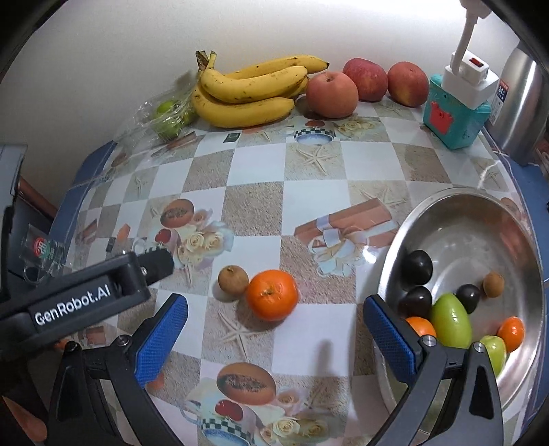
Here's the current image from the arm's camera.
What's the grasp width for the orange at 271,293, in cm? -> 3.8 cm
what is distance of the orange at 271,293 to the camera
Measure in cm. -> 14.4 cm
